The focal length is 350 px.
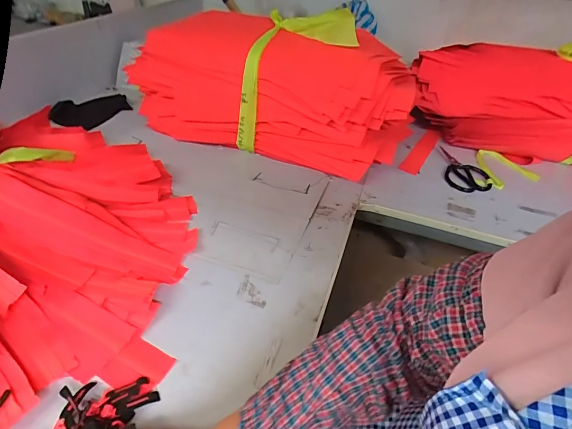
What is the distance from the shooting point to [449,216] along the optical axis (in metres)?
0.721

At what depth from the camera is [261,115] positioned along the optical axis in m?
0.798

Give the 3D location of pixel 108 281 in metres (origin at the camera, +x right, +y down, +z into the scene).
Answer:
(-0.256, 0.097, 0.509)

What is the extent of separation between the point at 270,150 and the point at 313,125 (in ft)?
0.386

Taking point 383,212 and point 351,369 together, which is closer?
point 351,369

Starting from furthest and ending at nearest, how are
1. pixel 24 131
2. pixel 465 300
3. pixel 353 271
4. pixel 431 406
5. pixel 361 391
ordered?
pixel 353 271 → pixel 24 131 → pixel 361 391 → pixel 465 300 → pixel 431 406

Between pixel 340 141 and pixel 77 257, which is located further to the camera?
pixel 340 141

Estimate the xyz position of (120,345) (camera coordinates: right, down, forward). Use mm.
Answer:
(-218, 174, 466)

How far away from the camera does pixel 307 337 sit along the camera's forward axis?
1.643 feet

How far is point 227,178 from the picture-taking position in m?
0.783

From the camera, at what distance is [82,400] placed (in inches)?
16.33

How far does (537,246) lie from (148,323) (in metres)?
0.461

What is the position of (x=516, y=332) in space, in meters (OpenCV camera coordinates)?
(0.134, 0.069, 0.203)

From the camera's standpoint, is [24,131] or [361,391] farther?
[24,131]

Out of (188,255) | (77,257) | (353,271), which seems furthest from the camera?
(353,271)

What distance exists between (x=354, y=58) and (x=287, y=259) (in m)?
0.449

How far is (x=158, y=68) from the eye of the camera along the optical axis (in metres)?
0.819

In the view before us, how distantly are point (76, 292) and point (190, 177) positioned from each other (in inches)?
13.61

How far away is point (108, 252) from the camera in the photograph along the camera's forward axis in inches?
21.37

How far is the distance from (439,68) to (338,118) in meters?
0.421

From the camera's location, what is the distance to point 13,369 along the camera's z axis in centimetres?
41.2

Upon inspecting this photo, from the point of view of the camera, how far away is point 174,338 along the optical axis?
19.00 inches

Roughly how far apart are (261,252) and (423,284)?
34.6 cm
